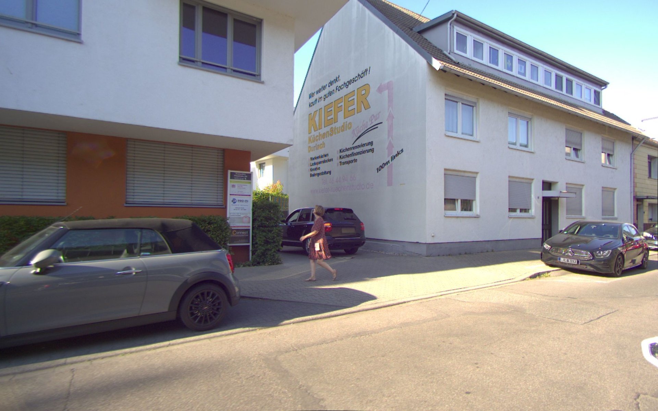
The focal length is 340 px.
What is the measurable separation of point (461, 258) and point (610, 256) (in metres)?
3.71

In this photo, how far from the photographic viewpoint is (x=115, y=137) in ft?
26.2

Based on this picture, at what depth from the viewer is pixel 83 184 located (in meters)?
7.67

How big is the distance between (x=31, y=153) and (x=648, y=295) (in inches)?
499

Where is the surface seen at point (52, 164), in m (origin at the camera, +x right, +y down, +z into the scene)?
(-6.16, -0.91, 7.46)

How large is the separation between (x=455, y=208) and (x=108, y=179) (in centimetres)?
1087

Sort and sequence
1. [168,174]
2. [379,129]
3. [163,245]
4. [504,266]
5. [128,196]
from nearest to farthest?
[163,245] < [128,196] < [168,174] < [504,266] < [379,129]

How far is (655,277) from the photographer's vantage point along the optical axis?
8.18 metres

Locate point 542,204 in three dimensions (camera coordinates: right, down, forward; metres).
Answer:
(10.06, -0.15, 16.10)

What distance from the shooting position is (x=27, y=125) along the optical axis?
728 cm

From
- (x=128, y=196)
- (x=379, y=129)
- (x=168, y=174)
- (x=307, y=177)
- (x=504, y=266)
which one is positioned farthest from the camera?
(x=307, y=177)

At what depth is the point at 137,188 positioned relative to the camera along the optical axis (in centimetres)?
832

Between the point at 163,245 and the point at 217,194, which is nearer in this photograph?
the point at 163,245

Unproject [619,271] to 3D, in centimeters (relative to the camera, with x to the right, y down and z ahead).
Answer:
(786, 165, 921)

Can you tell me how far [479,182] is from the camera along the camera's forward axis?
1298 centimetres

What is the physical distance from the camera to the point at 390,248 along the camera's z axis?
41.2ft

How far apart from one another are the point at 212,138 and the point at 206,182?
1154mm

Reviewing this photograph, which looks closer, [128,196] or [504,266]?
[128,196]

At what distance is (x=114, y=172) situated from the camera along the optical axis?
26.1ft

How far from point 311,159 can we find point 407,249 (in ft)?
27.8

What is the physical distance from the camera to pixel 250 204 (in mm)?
9443

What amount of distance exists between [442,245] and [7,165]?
39.4 ft

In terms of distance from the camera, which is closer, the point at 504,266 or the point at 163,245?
the point at 163,245
